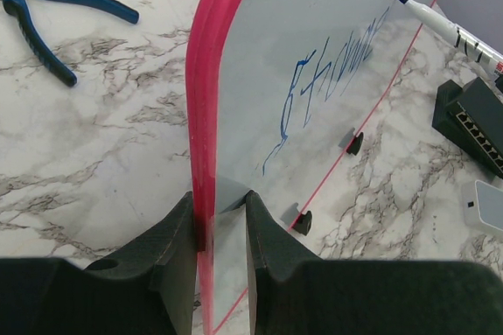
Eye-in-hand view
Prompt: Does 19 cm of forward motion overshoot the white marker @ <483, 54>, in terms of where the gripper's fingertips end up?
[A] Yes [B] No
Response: A

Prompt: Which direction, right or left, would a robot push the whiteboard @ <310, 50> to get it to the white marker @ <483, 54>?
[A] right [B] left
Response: A

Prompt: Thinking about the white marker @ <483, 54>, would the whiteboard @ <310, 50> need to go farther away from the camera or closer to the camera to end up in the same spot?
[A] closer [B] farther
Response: B

